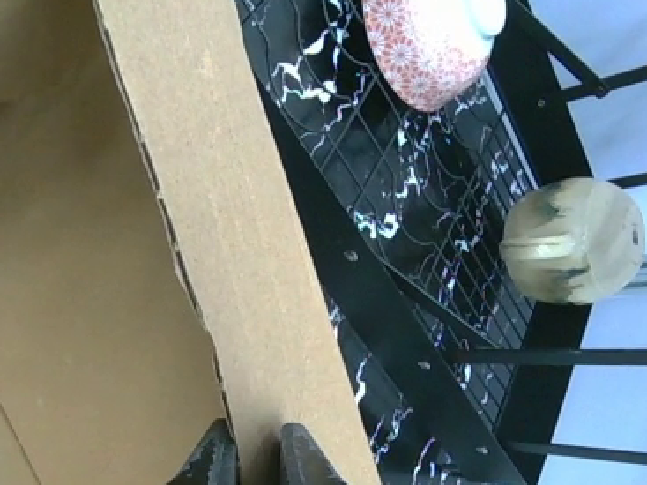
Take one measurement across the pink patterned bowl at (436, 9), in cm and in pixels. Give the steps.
True size ≈ 9.1 cm
Edges: (365, 23), (503, 23)
Size in pixels = 503 − 365 = 138 px
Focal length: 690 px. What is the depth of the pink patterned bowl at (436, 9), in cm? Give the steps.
Depth = focal length × true size / size in pixels = 690 × 9.1 / 138 = 45.5 cm
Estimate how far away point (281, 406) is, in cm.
14.4
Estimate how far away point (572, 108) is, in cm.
63.1
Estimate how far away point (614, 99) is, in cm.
60.8
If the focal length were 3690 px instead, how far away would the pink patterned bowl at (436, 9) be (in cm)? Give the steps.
Depth = focal length × true size / size in pixels = 3690 × 9.1 / 138 = 243.3 cm
